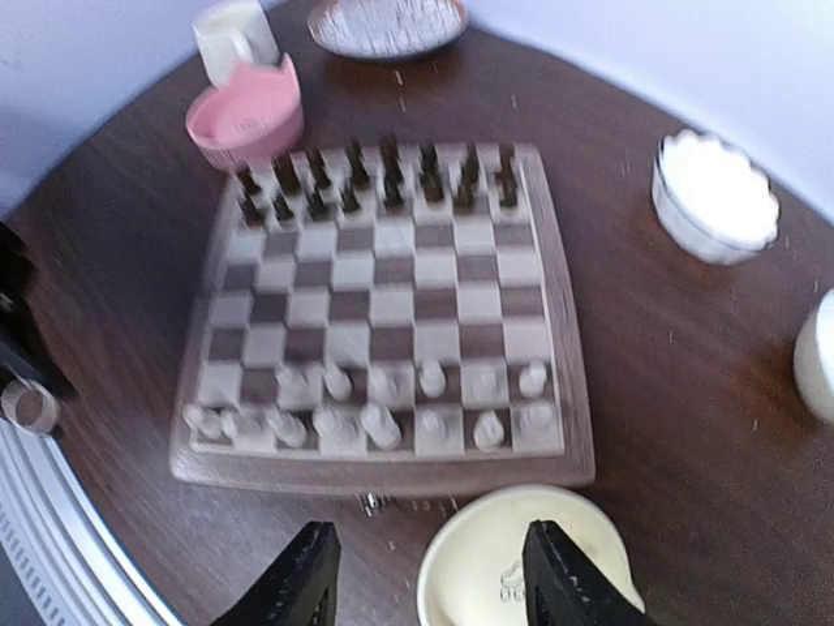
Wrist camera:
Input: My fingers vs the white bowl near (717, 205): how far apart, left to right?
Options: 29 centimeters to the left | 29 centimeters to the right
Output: 29 centimeters to the right
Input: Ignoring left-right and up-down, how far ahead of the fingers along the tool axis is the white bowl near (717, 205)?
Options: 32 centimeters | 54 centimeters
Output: 32 centimeters
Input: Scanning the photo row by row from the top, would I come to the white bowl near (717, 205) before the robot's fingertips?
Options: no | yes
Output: yes
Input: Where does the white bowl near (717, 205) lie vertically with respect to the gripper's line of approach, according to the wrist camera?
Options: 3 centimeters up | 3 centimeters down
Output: 3 centimeters up
